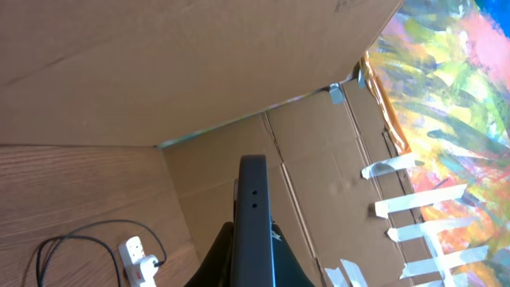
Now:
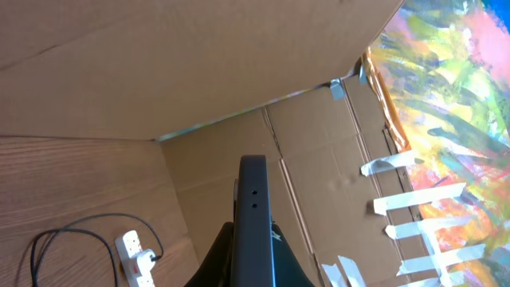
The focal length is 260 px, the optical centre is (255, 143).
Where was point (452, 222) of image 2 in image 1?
[454, 223]
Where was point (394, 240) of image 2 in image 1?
[397, 243]
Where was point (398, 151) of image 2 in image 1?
[398, 154]
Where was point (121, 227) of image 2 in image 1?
[124, 233]
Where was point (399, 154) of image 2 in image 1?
[399, 156]
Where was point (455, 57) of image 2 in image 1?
[452, 59]
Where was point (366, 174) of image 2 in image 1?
[367, 177]
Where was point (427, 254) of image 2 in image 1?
[430, 257]
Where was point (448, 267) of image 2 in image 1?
[451, 269]
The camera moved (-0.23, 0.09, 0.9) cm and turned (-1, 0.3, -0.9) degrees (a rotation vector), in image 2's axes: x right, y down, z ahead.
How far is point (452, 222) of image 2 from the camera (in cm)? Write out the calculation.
Same point in image 1: (454, 223)
Lens distortion: small
Without the rotation = (454, 223) rotated by (1, -0.3, 0.9) degrees = (450, 221)
Shift in x = 450 - 452 = -2 px, too small to triangulate
Depth by eye ≈ 94.4 cm
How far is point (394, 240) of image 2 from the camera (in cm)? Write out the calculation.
Same point in image 1: (397, 243)
Lens distortion: small
Without the rotation = (397, 243) rotated by (1, -0.3, 0.9) degrees = (393, 240)
Shift in x = 393 - 394 = -1 px, too small to triangulate
Depth by eye ≈ 95.4 cm
